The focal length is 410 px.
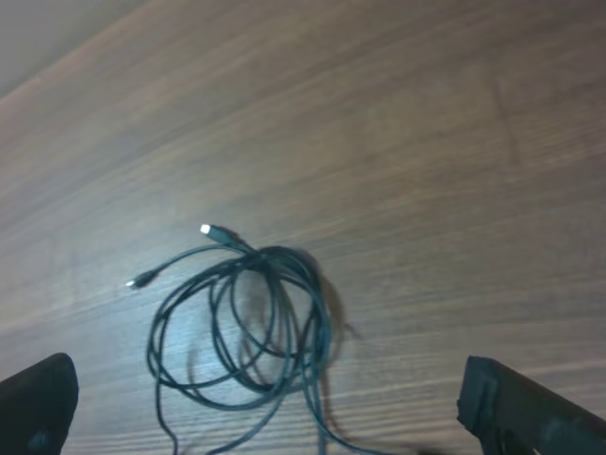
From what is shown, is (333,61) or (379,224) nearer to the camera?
(379,224)

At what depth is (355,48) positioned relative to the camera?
14.59 inches

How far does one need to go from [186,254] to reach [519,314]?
10.83 inches

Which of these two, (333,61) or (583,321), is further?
(333,61)

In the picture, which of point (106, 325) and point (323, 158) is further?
point (106, 325)

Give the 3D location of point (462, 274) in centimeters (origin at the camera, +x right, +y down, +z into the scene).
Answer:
(10.8, 3.2, 28.5)

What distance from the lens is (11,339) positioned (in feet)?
1.481

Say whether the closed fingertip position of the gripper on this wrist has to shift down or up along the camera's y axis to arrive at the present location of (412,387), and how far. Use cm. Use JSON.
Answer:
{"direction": "down", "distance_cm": 7.2}

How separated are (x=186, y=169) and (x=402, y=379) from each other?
0.280 m

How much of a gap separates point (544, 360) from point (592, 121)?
0.158 metres

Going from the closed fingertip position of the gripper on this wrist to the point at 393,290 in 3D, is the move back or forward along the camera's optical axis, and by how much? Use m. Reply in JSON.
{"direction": "forward", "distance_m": 0.206}

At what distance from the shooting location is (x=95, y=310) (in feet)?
1.347

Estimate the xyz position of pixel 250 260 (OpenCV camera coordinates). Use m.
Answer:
(-0.045, 0.028, 0.348)

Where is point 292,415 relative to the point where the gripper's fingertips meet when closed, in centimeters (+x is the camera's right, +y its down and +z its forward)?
(-0.2, 10.5, 20.9)

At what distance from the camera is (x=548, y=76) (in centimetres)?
29.9

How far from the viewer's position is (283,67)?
399mm

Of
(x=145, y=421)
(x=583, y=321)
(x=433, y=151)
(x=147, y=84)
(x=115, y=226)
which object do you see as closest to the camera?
(x=583, y=321)

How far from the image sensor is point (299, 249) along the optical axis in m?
0.338

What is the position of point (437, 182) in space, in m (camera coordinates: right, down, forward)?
(0.099, -0.033, 0.309)

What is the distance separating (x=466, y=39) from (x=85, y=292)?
0.434m

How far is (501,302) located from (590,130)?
127 millimetres

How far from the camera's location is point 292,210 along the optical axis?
0.351 meters

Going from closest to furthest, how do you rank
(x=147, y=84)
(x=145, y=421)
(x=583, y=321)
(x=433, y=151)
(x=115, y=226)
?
1. (x=583, y=321)
2. (x=433, y=151)
3. (x=145, y=421)
4. (x=115, y=226)
5. (x=147, y=84)

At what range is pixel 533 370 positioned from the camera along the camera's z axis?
10.04 inches

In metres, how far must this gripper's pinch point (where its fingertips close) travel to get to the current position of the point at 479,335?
0.217

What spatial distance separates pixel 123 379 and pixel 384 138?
1.051 feet

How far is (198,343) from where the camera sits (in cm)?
35.2
